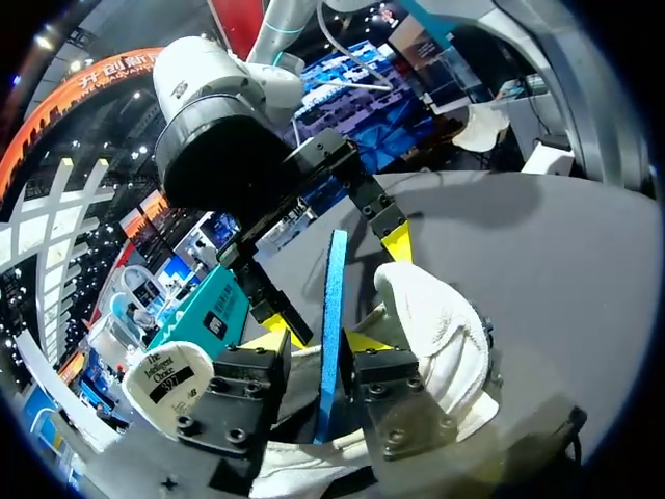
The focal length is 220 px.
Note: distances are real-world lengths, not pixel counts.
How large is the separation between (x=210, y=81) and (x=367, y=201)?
6.15 inches

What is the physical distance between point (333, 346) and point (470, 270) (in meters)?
0.19

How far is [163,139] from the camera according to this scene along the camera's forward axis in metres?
0.08

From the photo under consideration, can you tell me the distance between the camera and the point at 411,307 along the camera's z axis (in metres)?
0.08

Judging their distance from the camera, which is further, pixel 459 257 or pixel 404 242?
pixel 459 257

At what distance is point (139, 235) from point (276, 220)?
7.43 m

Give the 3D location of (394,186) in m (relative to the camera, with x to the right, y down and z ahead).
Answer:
(0.196, -0.176, 0.585)

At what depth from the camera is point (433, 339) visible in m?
0.08

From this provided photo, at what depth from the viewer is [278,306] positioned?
0.526 feet

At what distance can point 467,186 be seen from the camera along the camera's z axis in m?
0.32

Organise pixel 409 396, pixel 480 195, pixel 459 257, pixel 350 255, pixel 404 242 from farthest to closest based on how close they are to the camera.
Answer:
pixel 350 255
pixel 480 195
pixel 459 257
pixel 404 242
pixel 409 396

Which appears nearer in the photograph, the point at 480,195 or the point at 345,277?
the point at 480,195

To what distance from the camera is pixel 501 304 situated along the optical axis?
0.471 ft

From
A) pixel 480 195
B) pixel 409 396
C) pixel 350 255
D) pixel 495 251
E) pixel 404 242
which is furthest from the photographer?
pixel 350 255

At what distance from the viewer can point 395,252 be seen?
5.05 inches

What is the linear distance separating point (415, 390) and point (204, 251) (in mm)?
6992

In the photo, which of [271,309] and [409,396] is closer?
[409,396]

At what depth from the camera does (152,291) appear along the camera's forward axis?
4548 millimetres

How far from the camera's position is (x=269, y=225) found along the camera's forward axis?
16.5cm

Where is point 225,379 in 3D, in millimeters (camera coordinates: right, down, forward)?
(-37, 50, 66)

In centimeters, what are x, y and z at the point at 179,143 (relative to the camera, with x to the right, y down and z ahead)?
(-6.7, -4.8, 7.6)

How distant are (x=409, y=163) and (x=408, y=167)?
0.484ft

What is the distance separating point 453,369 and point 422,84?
17.075ft
